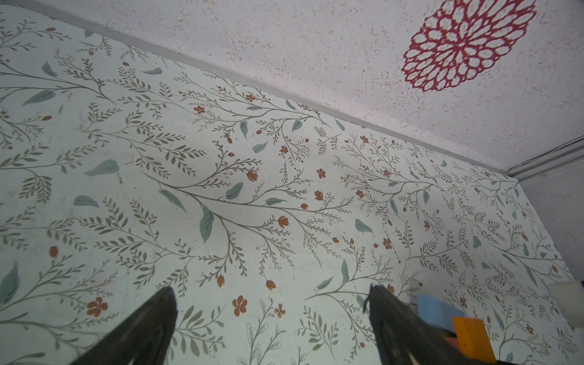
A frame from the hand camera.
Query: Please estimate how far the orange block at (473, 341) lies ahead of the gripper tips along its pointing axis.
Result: 62 millimeters.
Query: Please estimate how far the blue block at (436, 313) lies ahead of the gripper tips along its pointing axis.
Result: 96 millimeters.
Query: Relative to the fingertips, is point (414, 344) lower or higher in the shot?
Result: Lower.
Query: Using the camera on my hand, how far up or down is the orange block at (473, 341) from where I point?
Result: 157 millimeters down.
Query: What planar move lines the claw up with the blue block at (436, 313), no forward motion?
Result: 205 millimeters to the right, 167 millimeters down.
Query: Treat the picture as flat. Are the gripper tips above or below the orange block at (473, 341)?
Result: Above.
